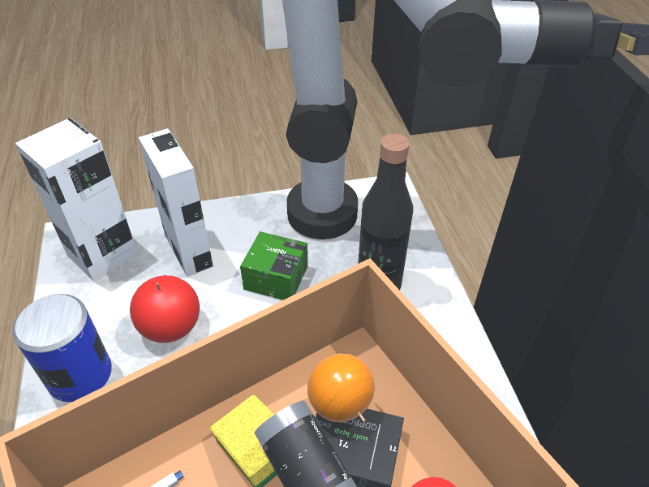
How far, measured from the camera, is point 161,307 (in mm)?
674

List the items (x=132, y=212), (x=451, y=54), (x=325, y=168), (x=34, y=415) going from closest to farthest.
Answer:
1. (x=451, y=54)
2. (x=34, y=415)
3. (x=325, y=168)
4. (x=132, y=212)

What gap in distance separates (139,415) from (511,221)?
2.405 feet

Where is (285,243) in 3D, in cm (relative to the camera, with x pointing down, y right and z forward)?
(0.1, -5.1, 77.3)

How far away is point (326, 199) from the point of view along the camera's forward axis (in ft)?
2.671

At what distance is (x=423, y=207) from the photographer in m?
0.893

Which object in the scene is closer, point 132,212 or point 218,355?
point 218,355

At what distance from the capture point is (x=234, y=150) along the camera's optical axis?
241.4 centimetres

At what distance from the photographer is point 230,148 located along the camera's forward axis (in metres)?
2.421

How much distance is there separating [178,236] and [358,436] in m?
0.328

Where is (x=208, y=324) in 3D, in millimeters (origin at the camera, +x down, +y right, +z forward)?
(102, -147, 743)

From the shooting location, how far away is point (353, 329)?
2.389 feet

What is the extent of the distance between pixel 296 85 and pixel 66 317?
0.365 meters

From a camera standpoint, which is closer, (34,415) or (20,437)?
(20,437)

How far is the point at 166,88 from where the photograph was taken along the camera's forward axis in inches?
107.32

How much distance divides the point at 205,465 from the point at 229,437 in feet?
0.155

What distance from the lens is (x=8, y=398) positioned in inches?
64.82
